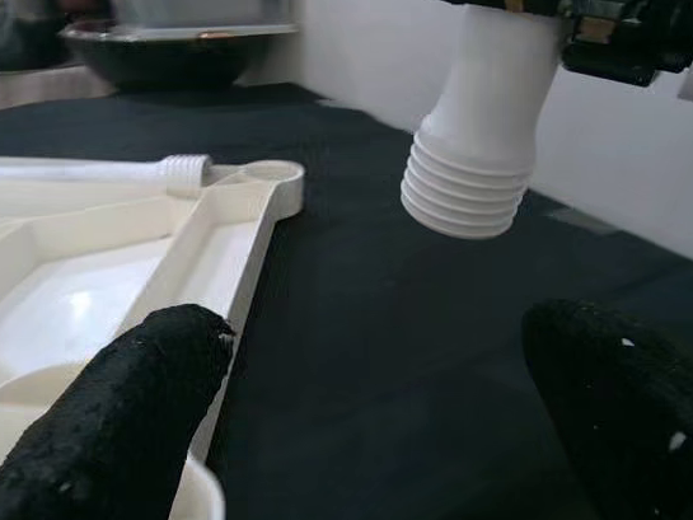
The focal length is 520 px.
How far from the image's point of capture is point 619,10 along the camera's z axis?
130 mm

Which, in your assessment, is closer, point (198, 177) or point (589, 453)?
point (589, 453)

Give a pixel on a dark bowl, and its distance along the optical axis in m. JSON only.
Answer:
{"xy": [165, 42], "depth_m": 0.841}

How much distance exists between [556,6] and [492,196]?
7.1 centimetres

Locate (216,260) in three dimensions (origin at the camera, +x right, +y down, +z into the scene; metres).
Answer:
(-0.094, 0.000, 0.371)

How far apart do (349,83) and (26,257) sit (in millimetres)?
634

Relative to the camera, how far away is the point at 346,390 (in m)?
0.283

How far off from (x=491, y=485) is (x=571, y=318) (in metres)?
0.182

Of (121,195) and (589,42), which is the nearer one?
(589,42)

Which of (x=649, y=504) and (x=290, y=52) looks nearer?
(x=649, y=504)

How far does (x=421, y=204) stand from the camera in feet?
0.695

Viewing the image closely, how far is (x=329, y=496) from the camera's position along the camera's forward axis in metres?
0.228

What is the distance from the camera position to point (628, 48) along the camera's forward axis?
5.28 inches

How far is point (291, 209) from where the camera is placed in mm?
463

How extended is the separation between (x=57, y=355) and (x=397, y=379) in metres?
0.190

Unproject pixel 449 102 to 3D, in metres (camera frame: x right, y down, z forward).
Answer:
(0.038, -0.058, 0.192)

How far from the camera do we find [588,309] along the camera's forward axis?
0.284 ft

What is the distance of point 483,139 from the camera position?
0.620 ft
